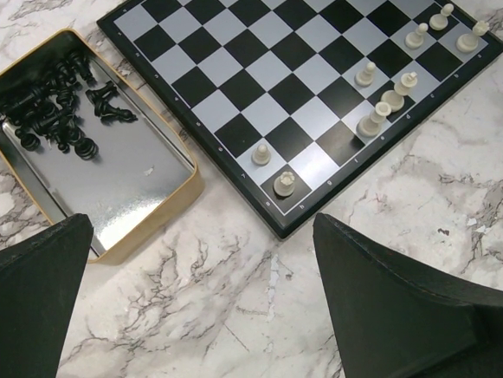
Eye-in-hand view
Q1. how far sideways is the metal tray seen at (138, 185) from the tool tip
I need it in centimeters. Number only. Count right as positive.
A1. -6.5

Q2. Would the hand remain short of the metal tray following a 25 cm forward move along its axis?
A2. No

